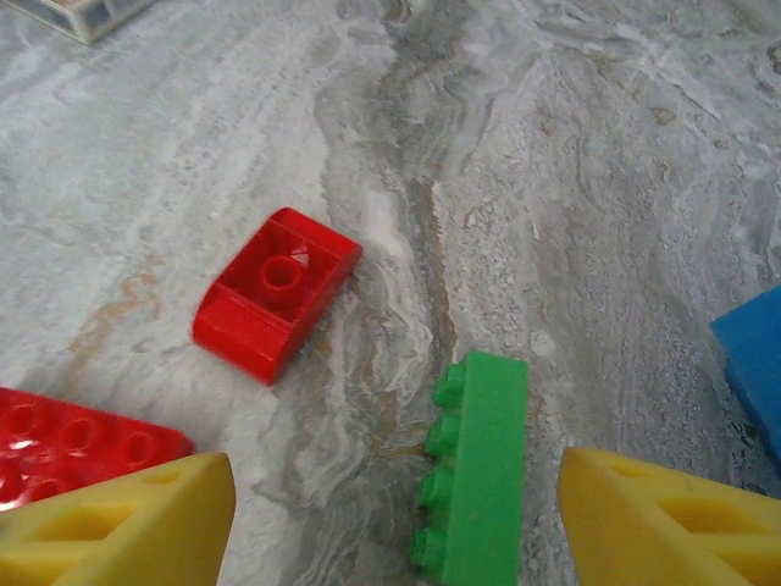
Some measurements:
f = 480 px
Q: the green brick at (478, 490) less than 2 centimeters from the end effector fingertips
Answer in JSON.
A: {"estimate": false}
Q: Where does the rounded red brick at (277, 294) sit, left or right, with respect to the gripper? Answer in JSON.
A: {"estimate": "left"}
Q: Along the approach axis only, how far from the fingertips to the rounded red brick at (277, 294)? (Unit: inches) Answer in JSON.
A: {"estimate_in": 2.9}
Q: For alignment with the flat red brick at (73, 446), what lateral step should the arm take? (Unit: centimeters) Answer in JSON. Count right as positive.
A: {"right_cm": -8.9}
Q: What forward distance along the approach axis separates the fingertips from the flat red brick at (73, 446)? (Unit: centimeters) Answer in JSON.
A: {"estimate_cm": 3.1}
